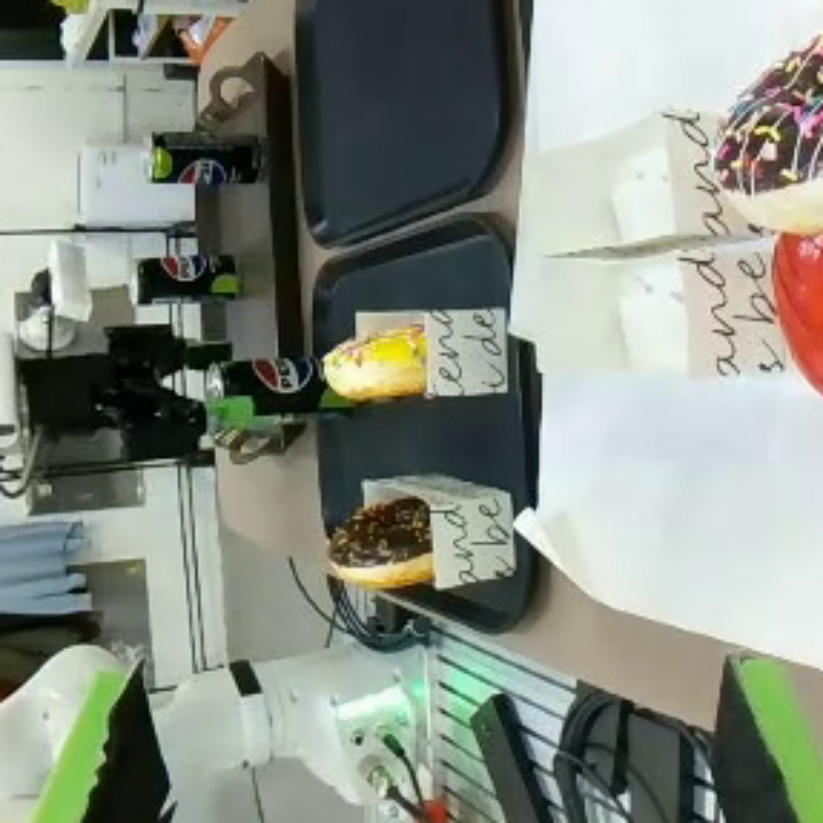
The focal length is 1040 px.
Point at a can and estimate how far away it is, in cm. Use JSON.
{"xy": [193, 273], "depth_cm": 110.2}
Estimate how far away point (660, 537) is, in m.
0.461
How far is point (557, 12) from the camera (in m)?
0.517
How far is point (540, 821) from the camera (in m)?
0.893
